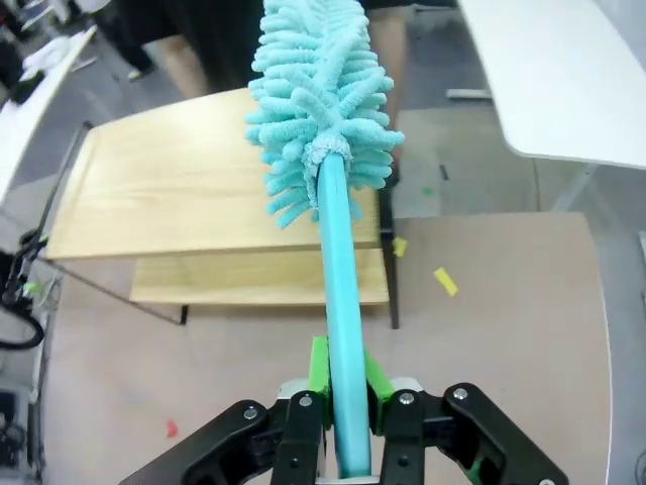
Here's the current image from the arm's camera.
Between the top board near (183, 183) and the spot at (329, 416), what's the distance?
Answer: Approximately 11.6 inches
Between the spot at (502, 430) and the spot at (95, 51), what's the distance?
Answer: Approximately 175.0 inches
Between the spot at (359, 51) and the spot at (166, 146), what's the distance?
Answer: Approximately 11.3 inches
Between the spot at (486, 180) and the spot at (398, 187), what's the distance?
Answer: Approximately 16.9 inches
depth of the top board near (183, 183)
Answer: Approximately 13.5 inches
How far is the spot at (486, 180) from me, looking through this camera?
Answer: Approximately 62.4 inches
